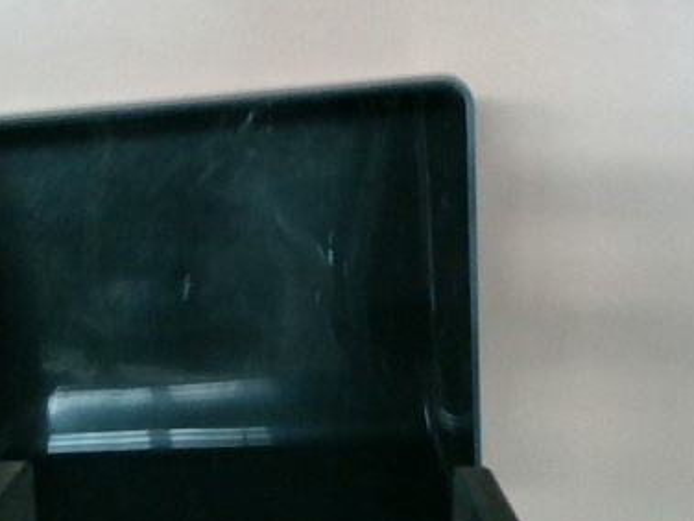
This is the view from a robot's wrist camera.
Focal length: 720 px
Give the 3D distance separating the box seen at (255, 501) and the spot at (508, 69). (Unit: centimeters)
~28.0 cm
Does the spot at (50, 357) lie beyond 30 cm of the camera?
yes
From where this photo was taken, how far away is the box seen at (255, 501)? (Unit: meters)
Roughly 0.406 m from the viewpoint.
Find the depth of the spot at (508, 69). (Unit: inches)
Depth: 15.6 in.
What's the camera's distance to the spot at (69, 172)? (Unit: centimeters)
It's 38.8 cm away.
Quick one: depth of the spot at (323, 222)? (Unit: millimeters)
400 mm or so.
